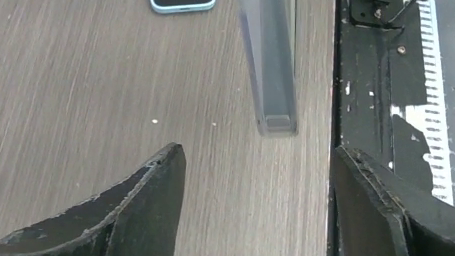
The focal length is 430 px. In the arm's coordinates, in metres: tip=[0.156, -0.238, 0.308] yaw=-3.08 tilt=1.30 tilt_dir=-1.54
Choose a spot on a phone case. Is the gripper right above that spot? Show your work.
Phone case: pixel (160, 9)
Going straight down, the gripper lands at: (264, 154)
Error right in the image ≈ -0.094 m
Error up in the image ≈ 0.261 m
Image right, in the arm's axes = (cos(yaw), sin(yaw)) = (cos(-3.08), sin(-3.08)) = (-0.998, -0.062)
Image up, in the arm's axes = (-sin(yaw), cos(yaw)) = (0.062, -0.998)
Move = error right · image right + error up · image up = -0.094 · (-0.998, -0.062) + 0.261 · (0.062, -0.998) = (0.110, -0.255) m
Goal = tip + move = (0.156, -0.238) + (0.110, -0.255) = (0.266, -0.493) m
Length of the move = √(0.110² + (-0.255)²) = 0.278 m
Lined up (within 0.02 m)? 0.278 ≥ 0.02, so no
